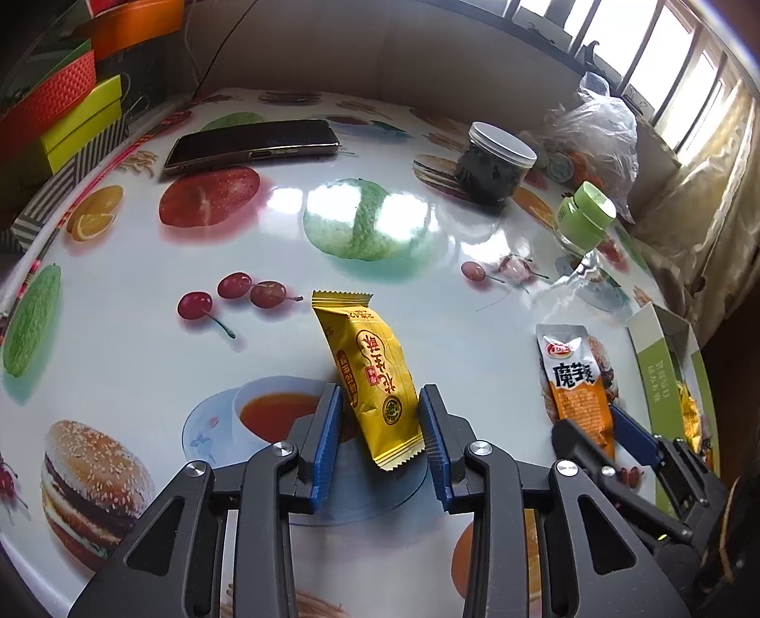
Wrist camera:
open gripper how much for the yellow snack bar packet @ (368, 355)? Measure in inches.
It measures about 1.1 in.

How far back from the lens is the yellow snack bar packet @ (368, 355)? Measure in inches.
I'd estimate 4.5 in.

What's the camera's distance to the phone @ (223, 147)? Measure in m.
Around 0.199 m.

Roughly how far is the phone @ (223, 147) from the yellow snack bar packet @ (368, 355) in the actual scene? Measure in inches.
Straight line: 9.0 in.

